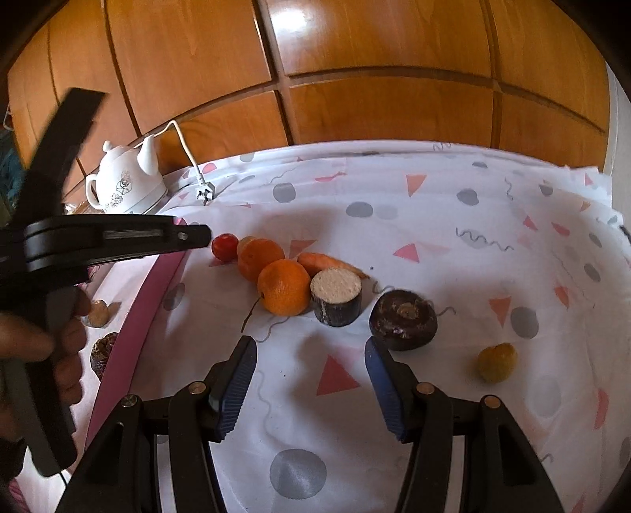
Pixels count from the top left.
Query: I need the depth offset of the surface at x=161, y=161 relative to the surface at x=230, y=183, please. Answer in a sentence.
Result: How much farther the surface at x=161, y=161 is than the surface at x=230, y=183 from the camera: 6.9 cm.
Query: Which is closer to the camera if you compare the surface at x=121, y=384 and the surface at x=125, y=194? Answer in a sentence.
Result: Of the surface at x=121, y=384 and the surface at x=125, y=194, the lower depth value goes to the surface at x=121, y=384.
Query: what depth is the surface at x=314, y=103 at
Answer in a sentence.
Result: The distance between the lens and the surface at x=314, y=103 is 34.3 cm.
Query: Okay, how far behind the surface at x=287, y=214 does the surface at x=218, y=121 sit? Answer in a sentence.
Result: The camera's distance to the surface at x=218, y=121 is greater than its distance to the surface at x=287, y=214 by 10.8 cm.
